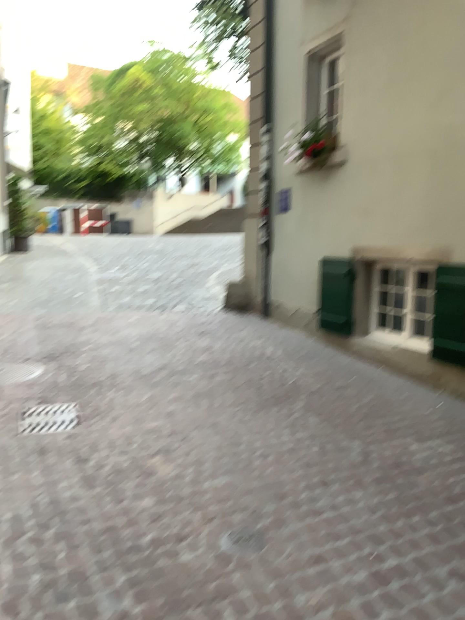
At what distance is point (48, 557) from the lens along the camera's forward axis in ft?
7.35

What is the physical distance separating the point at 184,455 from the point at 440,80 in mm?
3579

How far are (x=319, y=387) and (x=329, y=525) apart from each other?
2.08m

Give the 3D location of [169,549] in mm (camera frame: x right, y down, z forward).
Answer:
(-286, 1080, 2322)

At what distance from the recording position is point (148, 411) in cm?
394

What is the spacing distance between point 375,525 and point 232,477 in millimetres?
835

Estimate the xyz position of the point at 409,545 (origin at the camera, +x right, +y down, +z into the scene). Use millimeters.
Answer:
(809, 1089, 2391)

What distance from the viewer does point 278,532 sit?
2467 millimetres

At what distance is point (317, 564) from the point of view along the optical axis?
225 cm

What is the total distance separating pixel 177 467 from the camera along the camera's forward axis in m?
3.08

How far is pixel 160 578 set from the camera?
7.01ft

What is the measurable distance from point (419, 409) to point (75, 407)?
2.66m

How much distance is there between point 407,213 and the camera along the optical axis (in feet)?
15.5

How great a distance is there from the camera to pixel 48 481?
2871 mm

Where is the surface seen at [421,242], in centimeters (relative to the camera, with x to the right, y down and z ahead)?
(168, -59, 463)

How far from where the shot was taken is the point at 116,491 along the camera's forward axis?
2789 mm

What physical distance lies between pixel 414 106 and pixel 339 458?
3.12 metres
